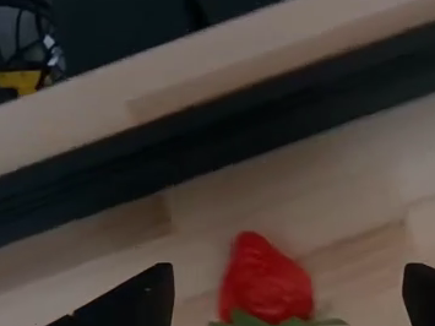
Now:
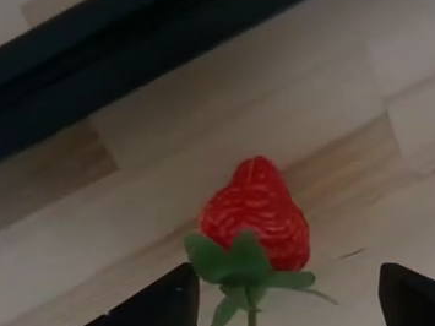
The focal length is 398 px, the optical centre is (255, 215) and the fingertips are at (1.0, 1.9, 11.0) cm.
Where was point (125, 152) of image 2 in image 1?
[185, 220]
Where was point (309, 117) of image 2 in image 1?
[338, 213]
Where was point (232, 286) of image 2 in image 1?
out of view
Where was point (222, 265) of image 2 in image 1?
out of view
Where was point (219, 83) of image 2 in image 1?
[269, 178]
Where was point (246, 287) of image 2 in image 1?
out of view
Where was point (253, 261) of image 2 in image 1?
out of view
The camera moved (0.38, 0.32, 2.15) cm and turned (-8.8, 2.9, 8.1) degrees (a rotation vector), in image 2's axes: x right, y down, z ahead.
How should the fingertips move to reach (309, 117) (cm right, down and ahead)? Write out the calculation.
Match in image 1: (338, 213)
Lens distortion: small
Without the rotation = (338, 213) rotated by (8.8, -2.9, -8.1) degrees = (313, 141)
Disparity in y = 141 - 117 = 24 px
Pixels from centre = 141 - 215 = -74 px
Depth = (focal length * move down - pixels from centre * move ahead) / disparity = (398 * 0.32 - (-74) * 2.15) / 24 = (127.36 - (-159.1)) / 24 = 286.46 / 24 = 11.9 cm
Right of the camera = (x - centre x) * depth / focal length = (309 - 255) * 11.9 / 398 = 1.6 cm
Down from the camera = (y - centre y) * depth / focal length = (117 - 215) * 11.9 / 398 = -2.9 cm
Offset = (right, down, depth) - fingertips = (1.6, -2.9, 11.9) - (1.0, 1.9, 11.0) = (0.6, -4.8, 0.9) cm
Is that point where the fingertips would close? no
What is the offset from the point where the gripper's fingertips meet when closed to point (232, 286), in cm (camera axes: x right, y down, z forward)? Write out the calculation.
Match in image 1: out of view, so can't triangulate
Depth by eye ≈ 9.9 cm
Right of the camera = (x - centre x) * depth / focal length = (232 - 255) * 9.9 / 398 = -0.6 cm
Down from the camera = (y - centre y) * depth / focal length = (286 - 215) * 9.9 / 398 = 1.8 cm
Offset = (right, down, depth) - fingertips = (-0.6, 1.8, 9.9) - (1.0, 1.9, 11.0) = (-1.6, -0.1, -1.1) cm
Is that point where the fingertips would close? yes
